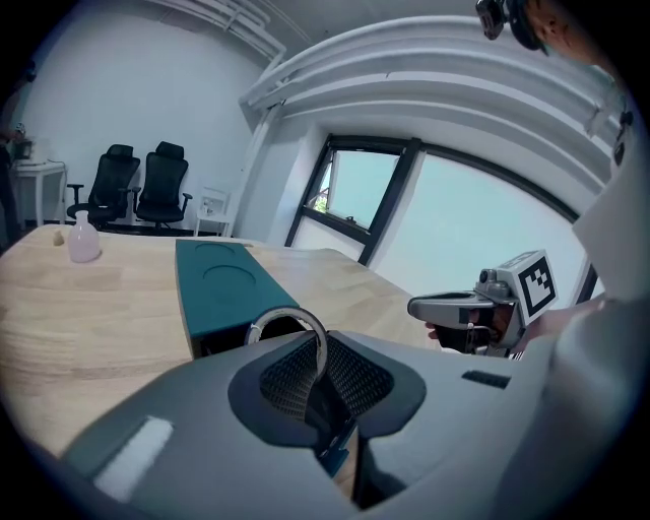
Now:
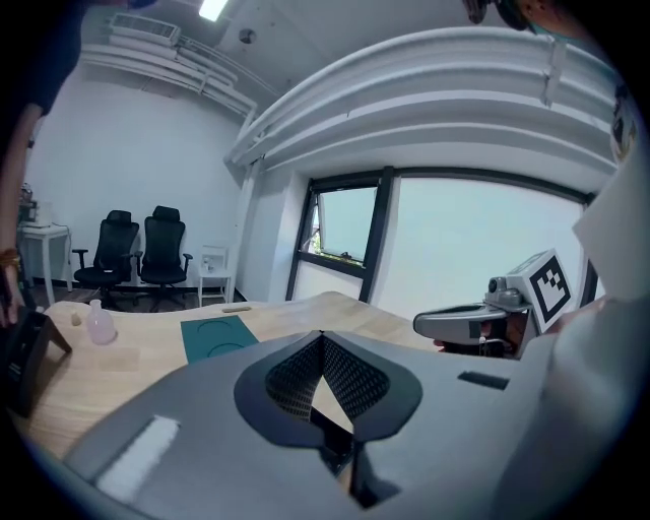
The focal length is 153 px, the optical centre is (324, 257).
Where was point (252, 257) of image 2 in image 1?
[254, 205]
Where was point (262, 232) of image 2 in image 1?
[269, 180]
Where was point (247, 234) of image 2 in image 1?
[252, 181]
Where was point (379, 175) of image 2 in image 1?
[404, 144]
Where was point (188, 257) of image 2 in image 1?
[187, 197]
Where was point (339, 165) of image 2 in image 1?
[365, 124]
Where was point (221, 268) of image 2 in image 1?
[220, 213]
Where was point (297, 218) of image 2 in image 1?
[308, 172]
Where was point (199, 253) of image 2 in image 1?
[199, 194]
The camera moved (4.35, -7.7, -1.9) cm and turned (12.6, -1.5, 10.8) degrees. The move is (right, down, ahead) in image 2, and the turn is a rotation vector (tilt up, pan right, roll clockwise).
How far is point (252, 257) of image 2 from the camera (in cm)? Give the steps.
Match in image 1: (254, 205)
Lens distortion: small
Without the rotation = (254, 205) rotated by (-12.6, 1.5, -10.8) degrees = (256, 253)
Shift in x = 256 − 252 = 4 px, too small to triangulate
Depth by eye ≈ 196.4 cm
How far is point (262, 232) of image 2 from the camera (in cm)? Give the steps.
Match in image 1: (269, 180)
Lens distortion: too large to triangulate
Depth by eye ≈ 183.2 cm
